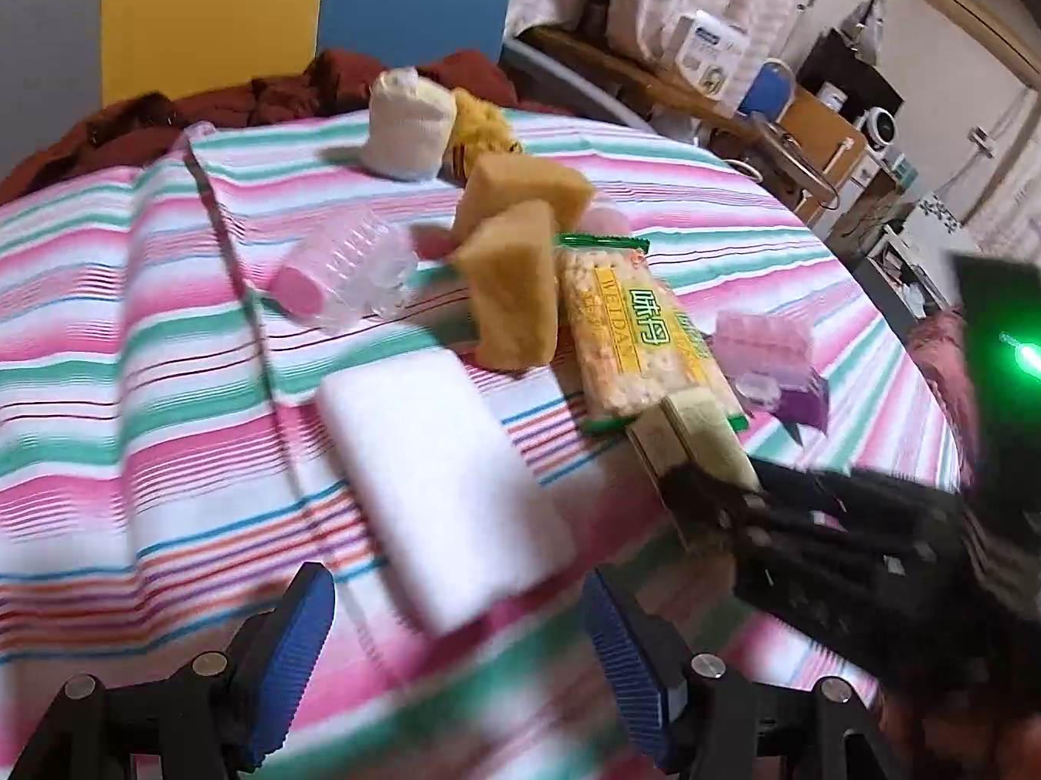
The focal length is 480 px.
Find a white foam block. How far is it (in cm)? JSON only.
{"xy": [445, 475], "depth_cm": 15.3}
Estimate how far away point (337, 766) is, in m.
0.115
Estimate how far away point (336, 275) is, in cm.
18.6
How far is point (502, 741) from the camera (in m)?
0.129
